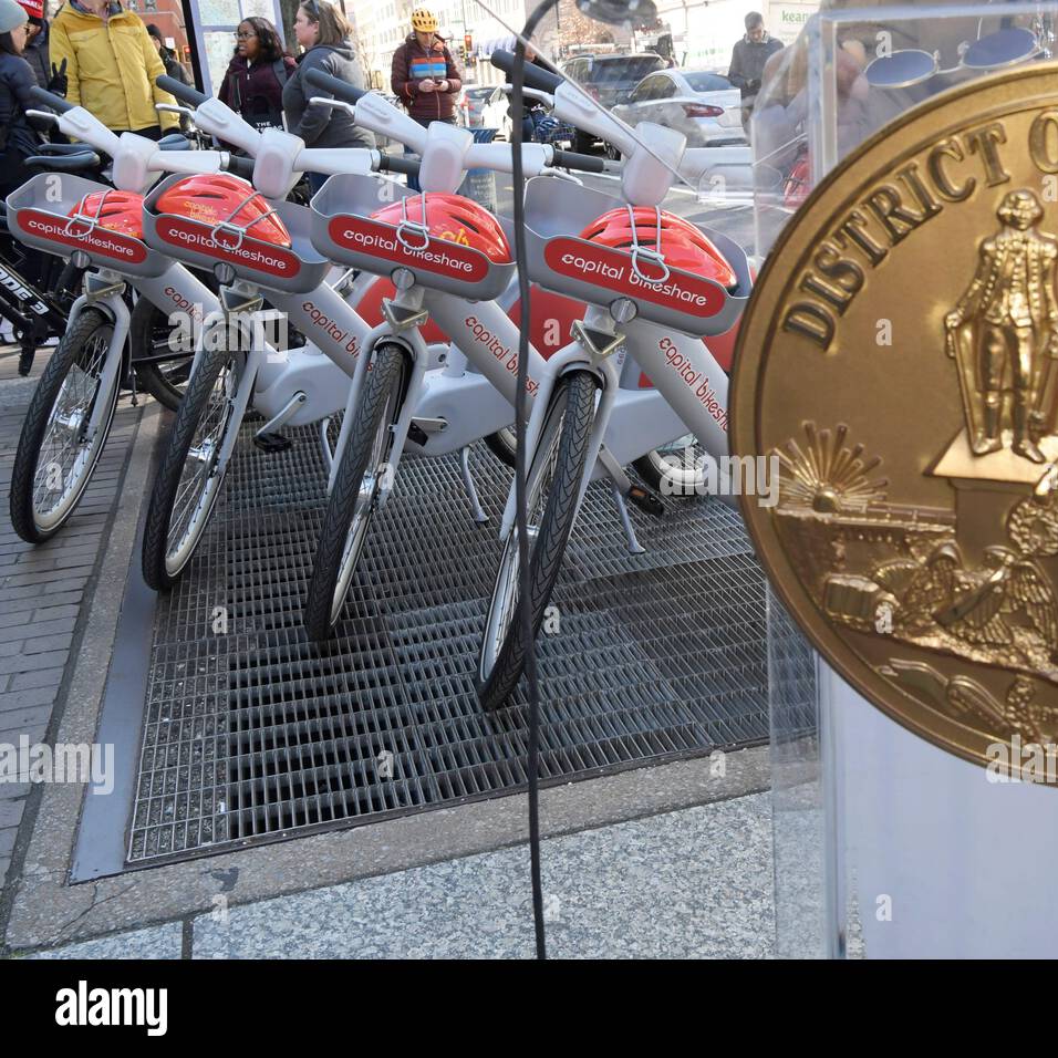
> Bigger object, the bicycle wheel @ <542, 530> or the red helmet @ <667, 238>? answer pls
The bicycle wheel is larger.
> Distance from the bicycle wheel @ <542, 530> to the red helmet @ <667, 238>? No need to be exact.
The distance is about 0.6 m.
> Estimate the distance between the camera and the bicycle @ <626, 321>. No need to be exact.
Somewhere near 3.5 m.
